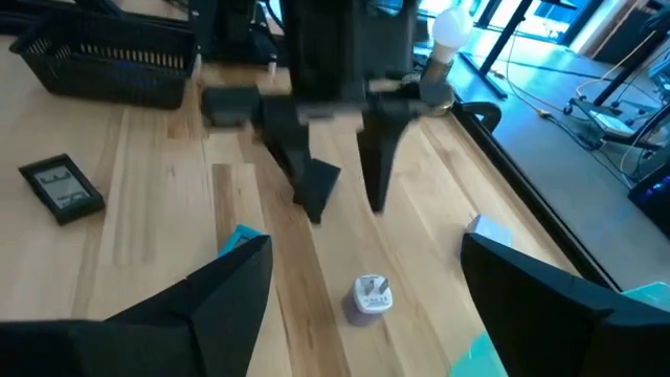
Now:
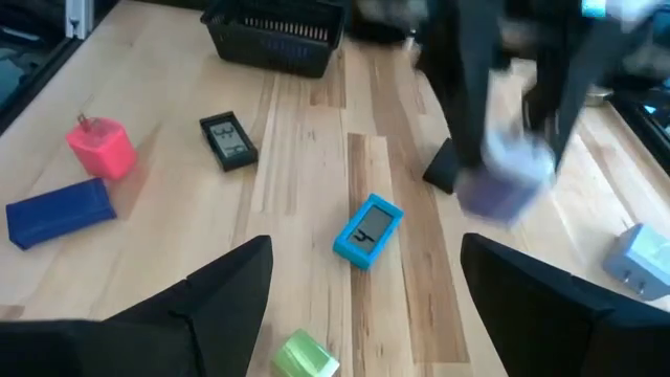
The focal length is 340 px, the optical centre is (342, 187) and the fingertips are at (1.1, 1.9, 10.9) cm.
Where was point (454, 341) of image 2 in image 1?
[336, 362]
